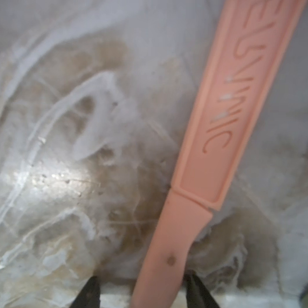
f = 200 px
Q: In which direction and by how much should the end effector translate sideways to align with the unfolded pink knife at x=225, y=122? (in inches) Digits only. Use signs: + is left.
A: -1.0
